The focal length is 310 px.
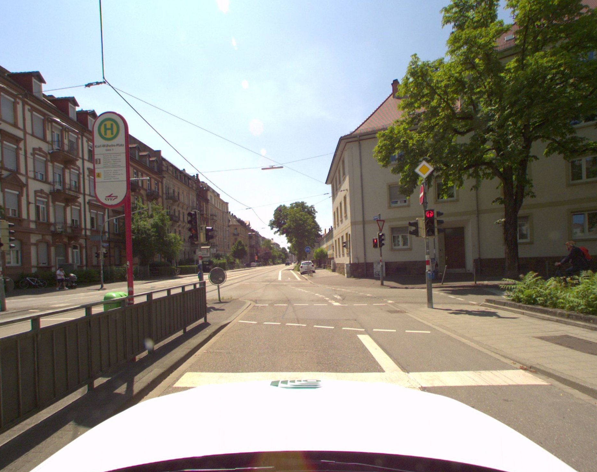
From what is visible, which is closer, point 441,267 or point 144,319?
point 144,319

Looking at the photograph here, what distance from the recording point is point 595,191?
56.3ft

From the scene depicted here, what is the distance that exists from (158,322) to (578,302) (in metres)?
8.43

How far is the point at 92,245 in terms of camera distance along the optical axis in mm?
33134

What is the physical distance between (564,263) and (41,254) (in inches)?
1380

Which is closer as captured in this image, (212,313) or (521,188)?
(212,313)

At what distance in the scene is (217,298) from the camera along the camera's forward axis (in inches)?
501

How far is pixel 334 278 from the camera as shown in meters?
24.4

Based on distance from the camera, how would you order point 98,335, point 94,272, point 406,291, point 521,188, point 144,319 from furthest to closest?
point 94,272 → point 521,188 → point 406,291 → point 144,319 → point 98,335

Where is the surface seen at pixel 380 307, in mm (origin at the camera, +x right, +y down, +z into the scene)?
(2657, 2311, 9999)

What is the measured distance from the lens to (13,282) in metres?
23.4

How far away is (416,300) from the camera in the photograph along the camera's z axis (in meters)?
11.4

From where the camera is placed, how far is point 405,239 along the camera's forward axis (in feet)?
74.0

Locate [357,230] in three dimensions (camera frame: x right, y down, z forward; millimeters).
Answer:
(4390, -375, 23318)

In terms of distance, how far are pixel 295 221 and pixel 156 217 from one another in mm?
21790

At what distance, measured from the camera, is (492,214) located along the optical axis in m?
19.8

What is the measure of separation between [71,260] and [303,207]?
137ft

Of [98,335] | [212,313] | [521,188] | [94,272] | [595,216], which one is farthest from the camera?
[94,272]

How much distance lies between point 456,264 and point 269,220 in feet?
145

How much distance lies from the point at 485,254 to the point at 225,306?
1707cm

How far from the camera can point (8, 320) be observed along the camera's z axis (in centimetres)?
244

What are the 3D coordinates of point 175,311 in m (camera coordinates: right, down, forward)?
(-2.32, 1.41, 5.77)

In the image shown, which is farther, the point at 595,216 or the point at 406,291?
the point at 595,216
